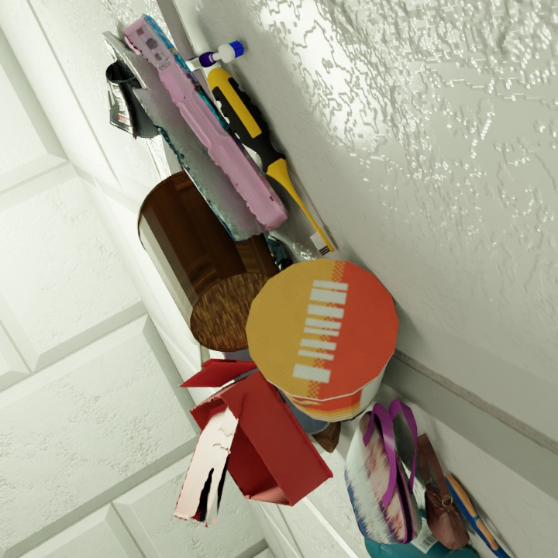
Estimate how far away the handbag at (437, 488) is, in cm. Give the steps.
Opposite edges: (417, 437), (462, 547)
Physical span ~ 11.6 cm
Span in the image = sqrt((462 - 417)**2 + (547 - 437)**2) = 119 px
Focal length ~ 710 px
Distance from the camera = focal length * physical span / span in the image = 710 * 11.6 / 119 = 69.2 cm
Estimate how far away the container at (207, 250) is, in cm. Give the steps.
Opposite edges: (156, 185), (247, 348)
Physical span ~ 19.4 cm
Span in the image = sqrt((247 - 156)**2 + (348 - 185)**2) = 187 px
Distance from the camera = focal length * physical span / span in the image = 710 * 19.4 / 187 = 73.7 cm
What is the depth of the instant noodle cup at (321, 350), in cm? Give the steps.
Opposite edges: (321, 258), (321, 421)
Physical span ~ 14.5 cm
Span in the image = 421 - 258 = 163 px
Distance from the camera = focal length * physical span / span in the image = 710 * 14.5 / 163 = 63.2 cm
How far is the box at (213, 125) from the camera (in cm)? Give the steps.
Opposite edges: (133, 23), (281, 224)
Physical span ~ 24.3 cm
Span in the image = sqrt((281 - 133)**2 + (224 - 23)**2) = 250 px
Distance from the camera = focal length * physical span / span in the image = 710 * 24.3 / 250 = 69.0 cm
